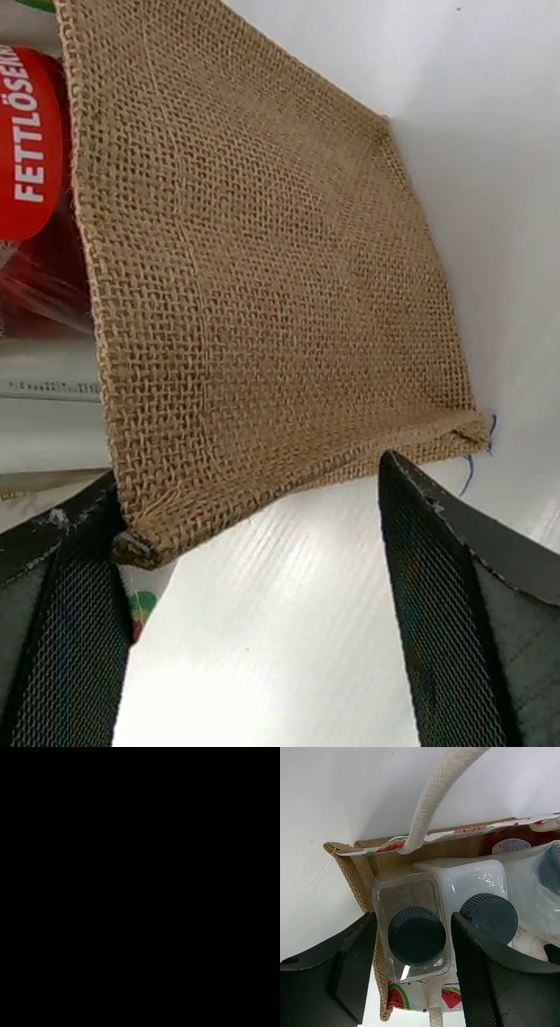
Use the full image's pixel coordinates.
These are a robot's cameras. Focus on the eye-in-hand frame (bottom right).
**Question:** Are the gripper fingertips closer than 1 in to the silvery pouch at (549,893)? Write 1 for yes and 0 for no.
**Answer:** 0

